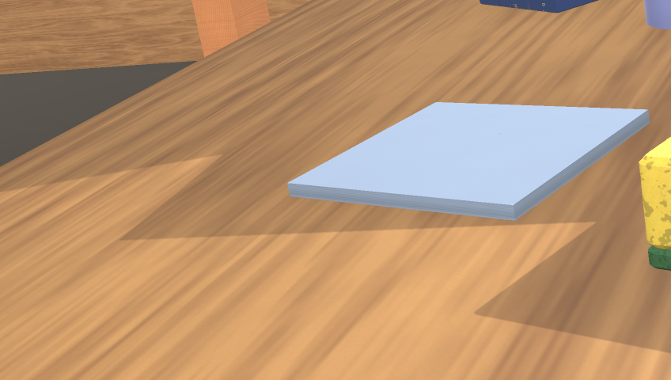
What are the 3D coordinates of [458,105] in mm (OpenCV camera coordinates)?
(53, -36, 517)

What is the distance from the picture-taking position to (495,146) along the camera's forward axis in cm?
45.4

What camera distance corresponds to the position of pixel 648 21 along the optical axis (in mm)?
613

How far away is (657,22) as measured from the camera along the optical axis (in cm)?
60.4

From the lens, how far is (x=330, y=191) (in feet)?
1.461

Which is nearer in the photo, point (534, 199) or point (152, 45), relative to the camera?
point (534, 199)

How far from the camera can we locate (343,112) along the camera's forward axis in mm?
562

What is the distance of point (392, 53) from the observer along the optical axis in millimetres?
659

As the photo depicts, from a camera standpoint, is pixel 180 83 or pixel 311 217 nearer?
pixel 311 217

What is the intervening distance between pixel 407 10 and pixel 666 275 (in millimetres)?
454

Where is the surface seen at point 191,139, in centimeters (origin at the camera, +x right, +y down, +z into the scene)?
(-6.8, -2.4, 56.5)

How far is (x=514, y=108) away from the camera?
498mm

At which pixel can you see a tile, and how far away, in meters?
(471, 158), 0.446 meters

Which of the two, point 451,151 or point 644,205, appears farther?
point 451,151

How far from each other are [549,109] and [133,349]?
8.43 inches

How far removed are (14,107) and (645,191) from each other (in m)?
4.518

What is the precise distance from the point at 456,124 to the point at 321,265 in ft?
0.415

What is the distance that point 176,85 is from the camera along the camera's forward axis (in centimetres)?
68.2
